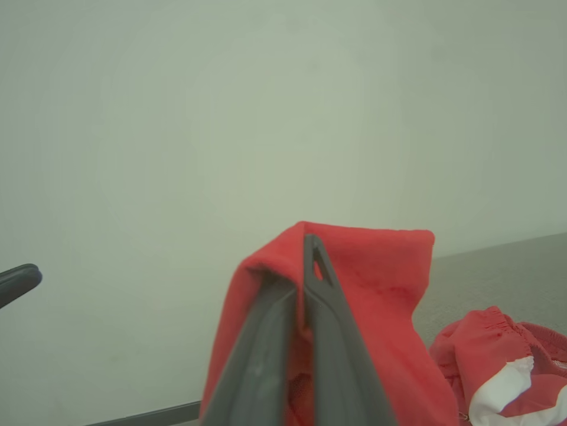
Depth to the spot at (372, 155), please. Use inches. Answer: 23.4 inches
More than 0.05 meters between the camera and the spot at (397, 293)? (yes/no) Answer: yes
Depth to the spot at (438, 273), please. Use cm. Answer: 53.8 centimeters
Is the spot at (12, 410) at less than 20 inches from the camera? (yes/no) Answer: no
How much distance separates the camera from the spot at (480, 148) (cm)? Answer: 61.8 centimeters
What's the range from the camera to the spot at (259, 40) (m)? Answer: 0.523 meters
